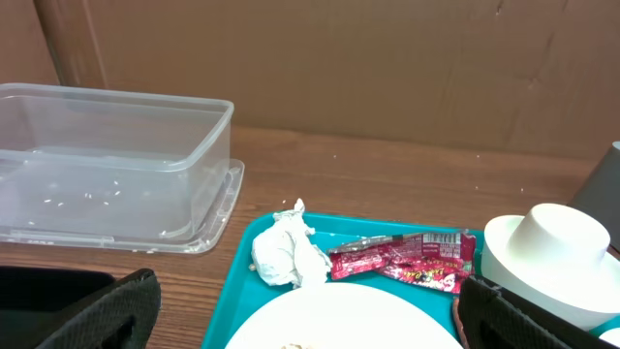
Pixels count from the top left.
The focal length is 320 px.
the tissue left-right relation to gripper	left
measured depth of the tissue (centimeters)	28.6
